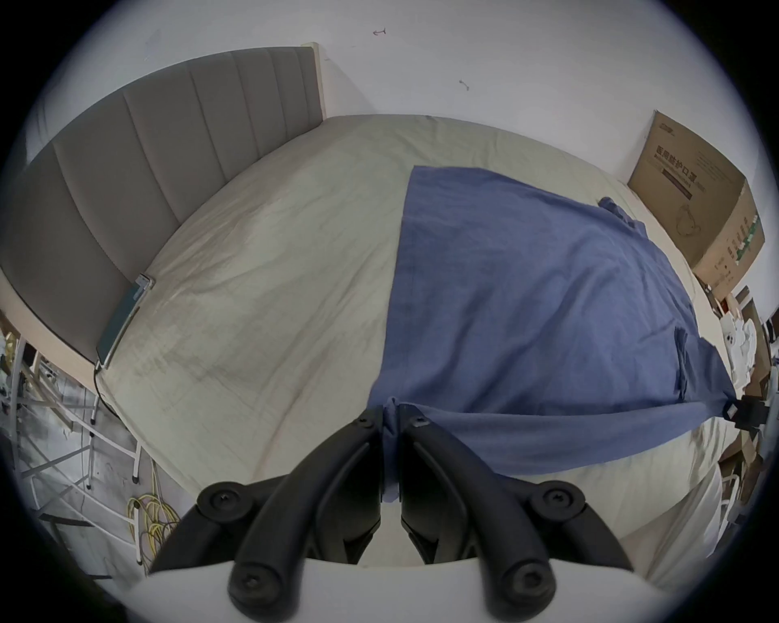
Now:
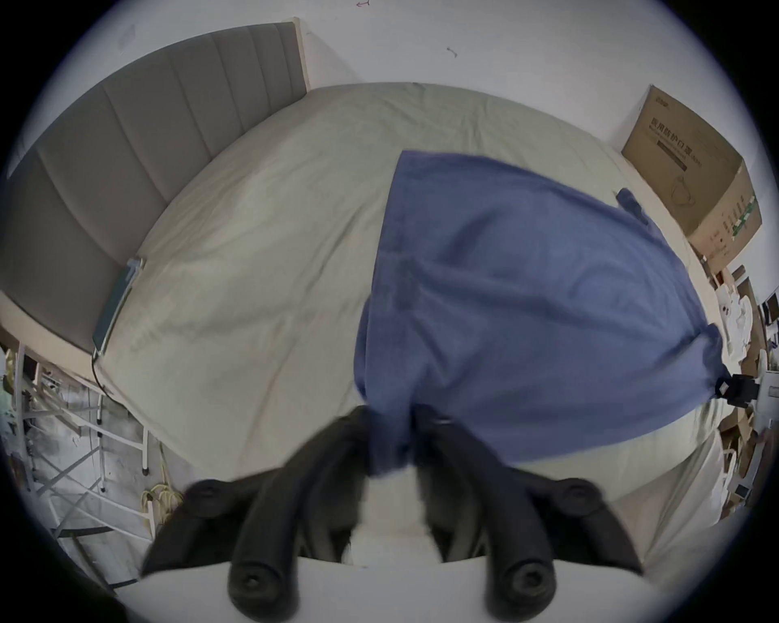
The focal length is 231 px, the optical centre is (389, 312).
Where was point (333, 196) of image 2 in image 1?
[346, 236]
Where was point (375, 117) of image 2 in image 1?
[389, 151]
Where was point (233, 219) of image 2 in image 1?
[245, 249]
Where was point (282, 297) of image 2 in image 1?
[292, 339]
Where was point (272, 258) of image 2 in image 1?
[283, 297]
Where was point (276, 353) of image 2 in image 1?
[284, 395]
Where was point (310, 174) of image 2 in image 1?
[324, 209]
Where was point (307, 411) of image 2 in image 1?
hidden
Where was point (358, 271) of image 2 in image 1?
[369, 318]
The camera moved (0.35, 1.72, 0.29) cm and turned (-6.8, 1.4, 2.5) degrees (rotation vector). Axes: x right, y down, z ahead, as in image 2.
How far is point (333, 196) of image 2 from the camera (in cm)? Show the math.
In image 1: (346, 236)
Lens distortion: too large to triangulate
Depth ≈ 24.2 cm
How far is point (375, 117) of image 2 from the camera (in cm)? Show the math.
In image 1: (389, 151)
Lens distortion: too large to triangulate
Depth ≈ 37.3 cm
